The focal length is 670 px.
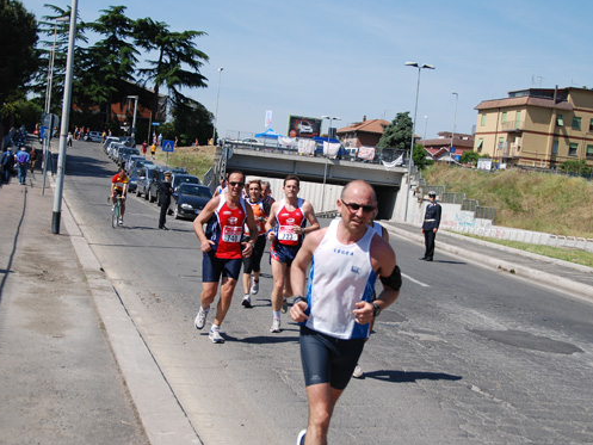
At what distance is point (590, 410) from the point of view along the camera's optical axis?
5.93 meters

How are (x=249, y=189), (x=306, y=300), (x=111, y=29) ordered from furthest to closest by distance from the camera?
(x=111, y=29) > (x=249, y=189) > (x=306, y=300)

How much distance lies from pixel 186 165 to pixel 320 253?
56.8 meters

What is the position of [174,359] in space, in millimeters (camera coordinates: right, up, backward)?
(-1166, -1314, -6473)

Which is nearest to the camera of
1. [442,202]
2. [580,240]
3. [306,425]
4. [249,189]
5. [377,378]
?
[306,425]

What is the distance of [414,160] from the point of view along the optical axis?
179 feet

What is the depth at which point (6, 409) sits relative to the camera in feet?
15.3

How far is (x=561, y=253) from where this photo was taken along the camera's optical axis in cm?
2384

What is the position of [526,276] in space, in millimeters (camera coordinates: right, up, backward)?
(6064, -1413, -17722)

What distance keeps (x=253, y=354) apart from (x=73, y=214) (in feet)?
54.3

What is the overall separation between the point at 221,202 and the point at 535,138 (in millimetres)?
71977

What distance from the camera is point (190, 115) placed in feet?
235

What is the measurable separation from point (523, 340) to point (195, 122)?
68.1 meters

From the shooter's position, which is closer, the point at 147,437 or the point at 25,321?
the point at 147,437

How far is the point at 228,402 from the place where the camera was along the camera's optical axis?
17.6 feet

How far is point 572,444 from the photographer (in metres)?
5.03

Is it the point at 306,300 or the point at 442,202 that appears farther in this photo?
the point at 442,202

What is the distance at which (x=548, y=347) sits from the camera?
864cm

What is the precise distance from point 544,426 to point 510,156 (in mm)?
72894

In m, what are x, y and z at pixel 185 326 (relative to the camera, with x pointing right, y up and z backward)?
(-1.31, -1.22, -7.95)

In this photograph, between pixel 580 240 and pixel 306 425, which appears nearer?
pixel 306 425

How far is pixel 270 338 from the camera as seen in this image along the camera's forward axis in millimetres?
7741

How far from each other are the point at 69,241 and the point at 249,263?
252 inches
